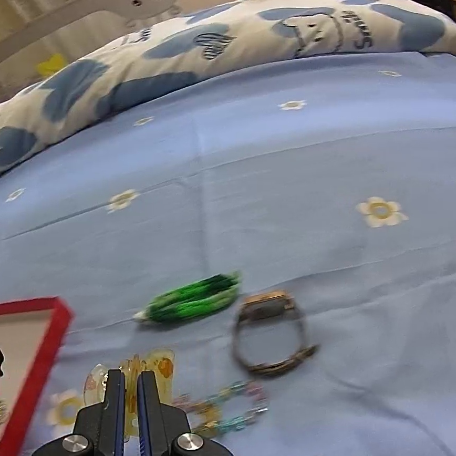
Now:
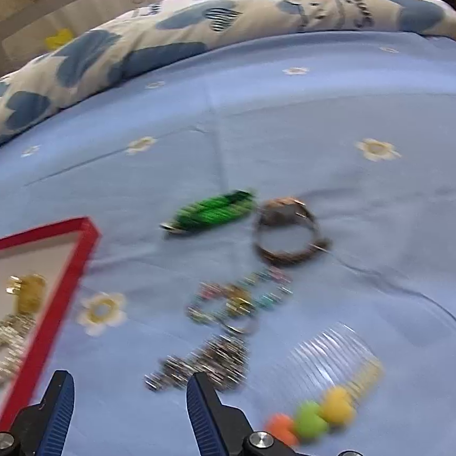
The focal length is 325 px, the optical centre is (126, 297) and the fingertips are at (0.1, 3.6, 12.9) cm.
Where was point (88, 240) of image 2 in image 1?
[59, 325]
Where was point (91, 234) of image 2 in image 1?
[62, 317]
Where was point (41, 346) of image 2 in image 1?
[13, 440]
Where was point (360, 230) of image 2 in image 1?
[352, 329]
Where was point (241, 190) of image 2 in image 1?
[224, 274]
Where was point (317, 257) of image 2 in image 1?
[301, 367]
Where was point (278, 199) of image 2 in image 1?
[262, 293]
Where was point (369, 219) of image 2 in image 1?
[364, 312]
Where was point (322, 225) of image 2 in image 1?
[311, 322]
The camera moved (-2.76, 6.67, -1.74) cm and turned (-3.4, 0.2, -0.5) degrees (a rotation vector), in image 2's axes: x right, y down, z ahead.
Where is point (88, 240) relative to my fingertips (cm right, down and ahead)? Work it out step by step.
In image 1: (59, 325)
Lens distortion: small
Corrected for the turn = (59, 325) rotated by (3.4, -0.2, 0.5) degrees = (58, 305)
Disparity in y = 305 − 240 = 65 px
Pixels from centre = 305 − 297 = 8 px
Depth = (focal length × move down − pixels from centre × move ahead) ÷ disparity = (325 × 6.67 − 8 × (-1.74)) ÷ 65 = (2167.75 − (-13.92)) ÷ 65 = 2181.67 ÷ 65 = 33.6 cm
Right of the camera = (x − centre x) × depth ÷ focal length = (88 − 126) × 33.6 ÷ 325 = -3.9 cm
Down from the camera = (y − centre y) × depth ÷ focal length = (240 − 297) × 33.6 ÷ 325 = -5.9 cm
From the fingertips = (right, down, depth) − fingertips = (-3.9, -5.9, 33.6) − (0.1, 3.6, 12.9) = (-4.0, -9.5, 20.7) cm
Between the fingers? no
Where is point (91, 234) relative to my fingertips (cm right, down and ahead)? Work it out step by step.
In image 1: (62, 317)
Lens distortion: small
Corrected for the turn = (62, 317) rotated by (3.4, -0.2, 0.5) degrees = (61, 297)
Disparity in y = 297 − 234 = 63 px
Pixels from centre = 297 − 297 = 0 px
Depth = (focal length × move down − pixels from centre × move ahead) ÷ disparity = (325 × 6.67 − 0 × (-1.74)) ÷ 63 = (2167.75 − 0) ÷ 63 = 2167.75 ÷ 63 = 34.4 cm
Right of the camera = (x − centre x) × depth ÷ focal length = (91 − 126) × 34.4 ÷ 325 = -3.7 cm
Down from the camera = (y − centre y) × depth ÷ focal length = (234 − 297) × 34.4 ÷ 325 = -6.7 cm
From the fingertips = (right, down, depth) − fingertips = (-3.7, -6.7, 34.4) − (0.1, 3.6, 12.9) = (-3.8, -10.3, 21.5) cm
Between the fingers? no
